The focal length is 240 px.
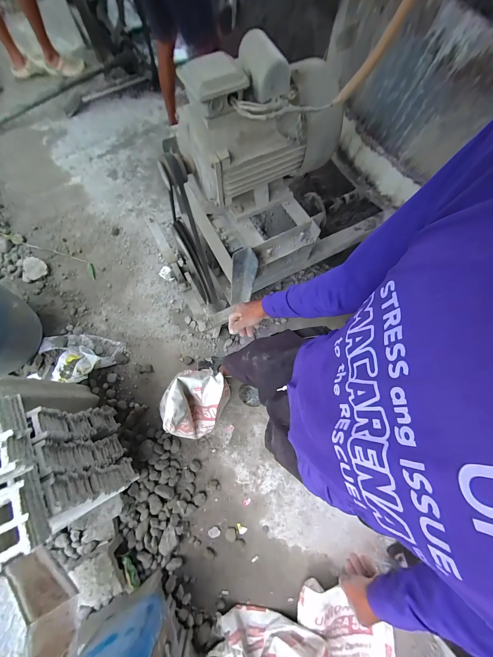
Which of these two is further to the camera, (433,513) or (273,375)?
(273,375)

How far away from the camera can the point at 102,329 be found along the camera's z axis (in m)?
1.384

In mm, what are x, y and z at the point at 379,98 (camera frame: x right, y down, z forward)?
(474, -823, 850)

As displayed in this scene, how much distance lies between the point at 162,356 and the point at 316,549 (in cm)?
127.1

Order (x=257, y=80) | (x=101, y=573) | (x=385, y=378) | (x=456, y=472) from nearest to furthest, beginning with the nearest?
(x=456, y=472) → (x=385, y=378) → (x=257, y=80) → (x=101, y=573)

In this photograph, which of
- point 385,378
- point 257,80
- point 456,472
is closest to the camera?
point 456,472

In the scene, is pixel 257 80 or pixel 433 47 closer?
pixel 257 80

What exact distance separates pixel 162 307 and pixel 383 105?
133.6 centimetres

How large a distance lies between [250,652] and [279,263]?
5.421 ft

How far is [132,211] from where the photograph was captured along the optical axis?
63.92 inches

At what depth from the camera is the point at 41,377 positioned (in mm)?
1291

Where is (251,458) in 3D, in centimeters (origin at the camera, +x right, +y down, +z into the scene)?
(2.8, 69.5, 127.4)

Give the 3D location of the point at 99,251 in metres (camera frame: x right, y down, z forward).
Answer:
(-0.941, -0.491, 1.520)

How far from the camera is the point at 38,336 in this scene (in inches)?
50.89

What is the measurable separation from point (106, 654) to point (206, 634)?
578mm

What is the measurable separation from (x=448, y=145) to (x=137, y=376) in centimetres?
162.7

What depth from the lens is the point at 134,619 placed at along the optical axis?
2.675ft

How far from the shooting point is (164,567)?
109.5 centimetres

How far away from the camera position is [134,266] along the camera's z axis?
151.6 centimetres

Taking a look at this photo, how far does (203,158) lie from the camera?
0.608 meters

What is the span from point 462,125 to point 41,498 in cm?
159.6

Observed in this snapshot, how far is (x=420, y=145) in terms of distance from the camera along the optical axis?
2.688 ft

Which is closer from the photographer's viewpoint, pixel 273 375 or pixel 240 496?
pixel 273 375
